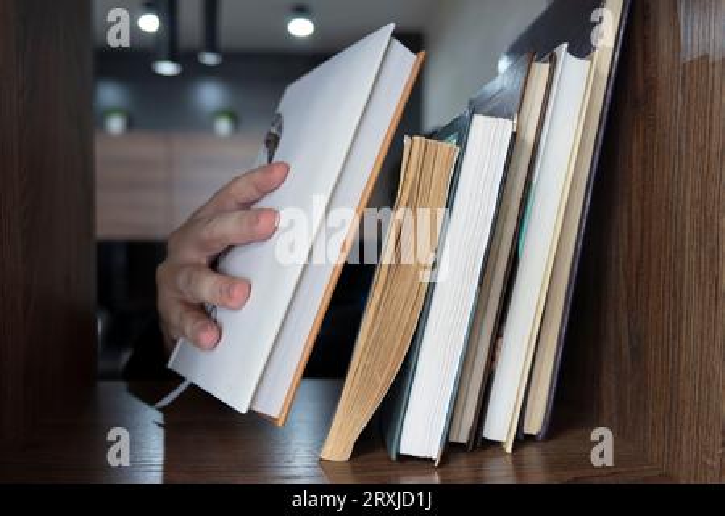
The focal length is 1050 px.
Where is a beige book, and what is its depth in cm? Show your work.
Location: (538, 244)
Edges: (500, 441), (574, 57)
Size in pixels = √((574 − 500)² + (441 − 57)²) = 391 px
True size ≈ 20.7 cm
Distance from the camera = focal length × true size / size in pixels = 1050 × 20.7 / 391 = 55.6 cm
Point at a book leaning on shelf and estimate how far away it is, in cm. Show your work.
Location: (314, 186)
Edges: (231, 405), (389, 24)
Size in pixels = √((389 − 231)² + (405 − 24)²) = 412 px
True size ≈ 21.3 cm
Distance from the camera = focal length × true size / size in pixels = 1050 × 21.3 / 412 = 54.3 cm
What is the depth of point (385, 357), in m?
0.537
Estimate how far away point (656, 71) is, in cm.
54.3
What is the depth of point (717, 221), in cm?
48.2
